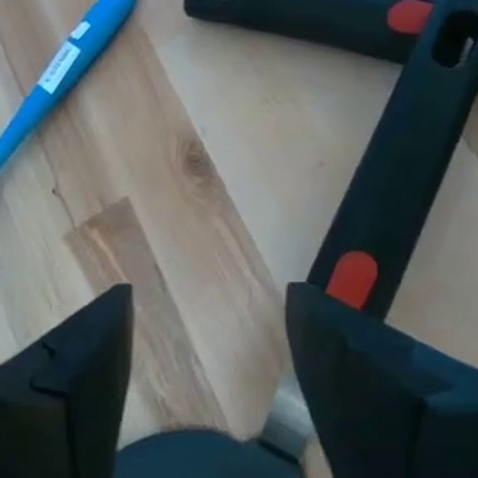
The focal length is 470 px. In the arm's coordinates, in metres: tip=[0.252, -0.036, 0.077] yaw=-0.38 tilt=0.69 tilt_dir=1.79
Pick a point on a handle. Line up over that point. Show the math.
Handle: pixel (99, 26)
Going straight down, the gripper lands at: (291, 311)
Offset right in the image ≈ -0.083 m
Offset up in the image ≈ 0.139 m
Image right, in the arm's axes = (cos(yaw), sin(yaw)) = (cos(-0.38), sin(-0.38)) = (0.929, -0.371)
Image up, in the arm's axes = (-sin(yaw), cos(yaw)) = (0.371, 0.929)
Move = offset right * image right + offset up * image up = -0.083 * (0.929, -0.371) + 0.139 * (0.371, 0.929) = (-0.026, 0.160) m
Goal = tip + move = (0.252, -0.036) + (-0.026, 0.160) = (0.226, 0.124) m
Distance to move = sqrt((-0.026)^2 + 0.160^2) = 0.162 m
Lined up before the move (within 0.02 m)? 0.162 >= 0.02, so no
